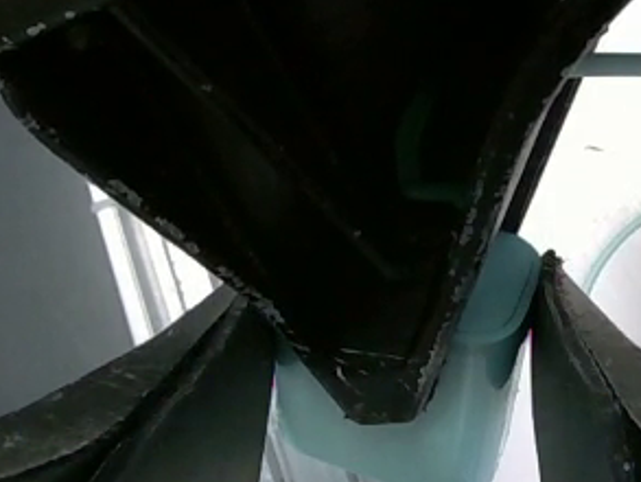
- Camera-wise, pixel (462,329) or pixel (75,191), which is closer?
(1) pixel (75,191)
(2) pixel (462,329)
- (2) pixel (462,329)
- I need to know if pixel (103,397) is closer than 0.042 m to the camera.
(1) No
(2) Yes
- (1) No
- What's the distance from my viewpoint to pixel (246,334)?
(1) 0.121 m
(2) 0.257 m
- (1) 0.121 m
- Need the closer of pixel (259,323) and pixel (40,277) to the camera.
(1) pixel (259,323)
(2) pixel (40,277)
- (1) pixel (259,323)
- depth of pixel (462,200)
(1) 0.103 m
(2) 0.174 m
- (1) 0.103 m
- Compute the norm of the vector from pixel (462,200) to pixel (75,191).
(1) 0.324 m
(2) 0.580 m
(3) 0.181 m
- (1) 0.324 m
